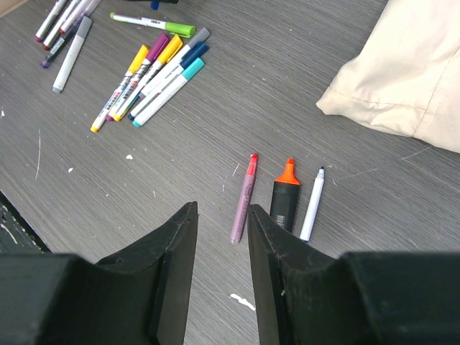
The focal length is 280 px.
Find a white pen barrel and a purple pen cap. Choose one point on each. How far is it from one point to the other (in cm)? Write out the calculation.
White pen barrel: pixel (315, 197), depth ≈ 29.4 cm
Purple pen cap: pixel (162, 41), depth ≈ 37.1 cm
Gap in the image plane ≈ 26.8 cm
Depth gap = 37.1 - 29.4 = 7.7 cm
Straight-line distance = sqrt(gap in the image plane^2 + depth gap^2) = sqrt(26.8^2 + 7.7^2) = 27.9 cm
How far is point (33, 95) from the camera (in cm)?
45.8
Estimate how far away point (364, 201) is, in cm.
28.7
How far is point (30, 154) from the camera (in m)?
0.449
